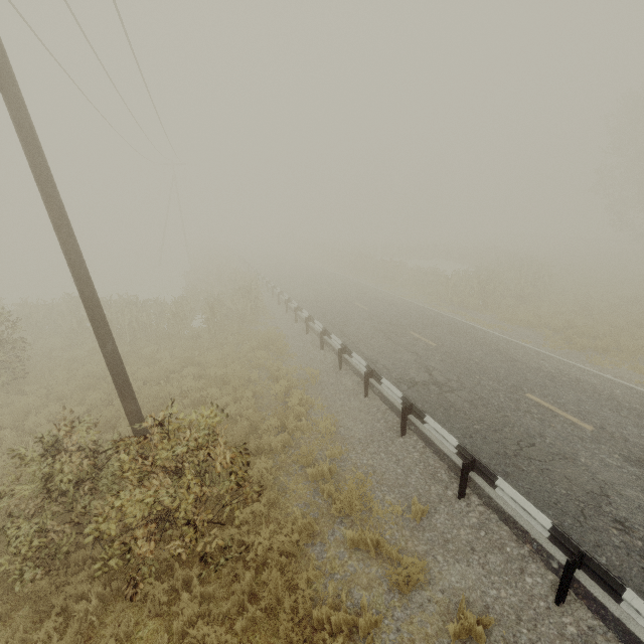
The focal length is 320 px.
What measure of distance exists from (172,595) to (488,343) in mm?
12805

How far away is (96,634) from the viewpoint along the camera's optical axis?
4.58 meters

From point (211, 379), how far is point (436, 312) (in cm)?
1242

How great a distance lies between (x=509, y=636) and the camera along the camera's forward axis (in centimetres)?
429

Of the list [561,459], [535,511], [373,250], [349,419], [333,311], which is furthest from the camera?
[373,250]

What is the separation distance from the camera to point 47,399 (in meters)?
10.6

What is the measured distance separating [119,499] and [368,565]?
3.96 meters

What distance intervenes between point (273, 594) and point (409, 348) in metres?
9.62

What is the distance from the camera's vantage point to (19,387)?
1062 cm

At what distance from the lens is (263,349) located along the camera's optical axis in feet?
45.2

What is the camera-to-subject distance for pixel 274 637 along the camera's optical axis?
14.8 ft

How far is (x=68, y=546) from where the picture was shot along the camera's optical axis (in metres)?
5.43

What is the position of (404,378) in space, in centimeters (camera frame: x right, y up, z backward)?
(271, -188, -1063)

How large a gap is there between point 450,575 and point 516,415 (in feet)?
16.1

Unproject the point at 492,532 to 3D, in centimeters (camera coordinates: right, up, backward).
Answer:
(300, -371, -566)

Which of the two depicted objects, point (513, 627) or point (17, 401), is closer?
point (513, 627)

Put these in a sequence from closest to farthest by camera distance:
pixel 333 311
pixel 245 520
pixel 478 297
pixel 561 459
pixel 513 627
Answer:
1. pixel 513 627
2. pixel 245 520
3. pixel 561 459
4. pixel 333 311
5. pixel 478 297

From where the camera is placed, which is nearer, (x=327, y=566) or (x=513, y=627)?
(x=513, y=627)

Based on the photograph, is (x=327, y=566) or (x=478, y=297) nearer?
(x=327, y=566)

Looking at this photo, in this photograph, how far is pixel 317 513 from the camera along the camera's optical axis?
6.17 m

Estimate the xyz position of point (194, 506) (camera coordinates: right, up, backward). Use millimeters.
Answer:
(-2004, -2908, -5070)

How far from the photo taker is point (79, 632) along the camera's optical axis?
14.9 feet

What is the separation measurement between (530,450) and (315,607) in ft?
18.3
